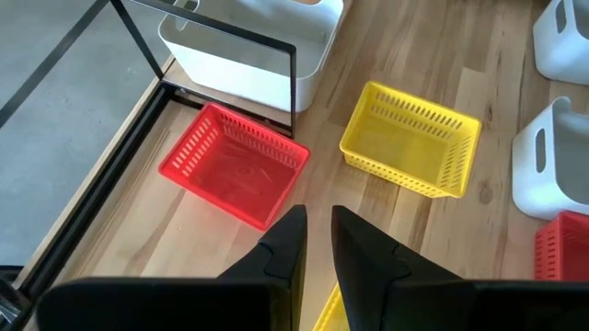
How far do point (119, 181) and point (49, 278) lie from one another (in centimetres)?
13.7

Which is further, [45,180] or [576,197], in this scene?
[45,180]

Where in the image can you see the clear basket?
(248, 55)

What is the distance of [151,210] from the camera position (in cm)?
39.2

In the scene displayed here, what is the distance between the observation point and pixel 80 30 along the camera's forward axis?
163.0cm

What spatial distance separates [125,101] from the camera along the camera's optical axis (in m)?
1.449

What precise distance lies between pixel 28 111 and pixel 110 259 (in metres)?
1.558

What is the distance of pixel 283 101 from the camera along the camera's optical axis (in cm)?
36.3

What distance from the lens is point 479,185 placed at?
1.317 feet

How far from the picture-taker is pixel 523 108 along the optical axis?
445mm

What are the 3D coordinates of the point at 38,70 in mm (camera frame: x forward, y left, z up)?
(1524, 1336, 507)

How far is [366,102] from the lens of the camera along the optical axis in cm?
41.8

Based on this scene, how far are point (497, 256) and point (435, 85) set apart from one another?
0.849ft

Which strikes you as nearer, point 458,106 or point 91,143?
point 458,106

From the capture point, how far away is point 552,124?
0.342m

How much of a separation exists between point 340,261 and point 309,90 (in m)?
0.287

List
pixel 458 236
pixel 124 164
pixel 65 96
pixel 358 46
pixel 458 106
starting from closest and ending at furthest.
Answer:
pixel 458 236
pixel 124 164
pixel 458 106
pixel 358 46
pixel 65 96

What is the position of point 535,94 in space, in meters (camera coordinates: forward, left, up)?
(0.454, -0.368, 0.114)
